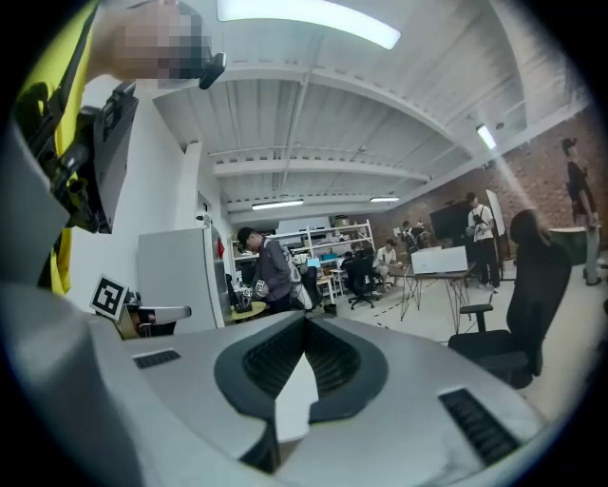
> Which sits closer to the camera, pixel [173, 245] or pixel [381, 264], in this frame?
pixel [173, 245]
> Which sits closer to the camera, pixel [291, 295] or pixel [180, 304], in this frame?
pixel [180, 304]
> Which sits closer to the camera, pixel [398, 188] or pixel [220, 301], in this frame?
pixel [220, 301]
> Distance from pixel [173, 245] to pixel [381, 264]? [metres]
approx. 3.71m
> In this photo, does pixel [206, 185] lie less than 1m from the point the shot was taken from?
no
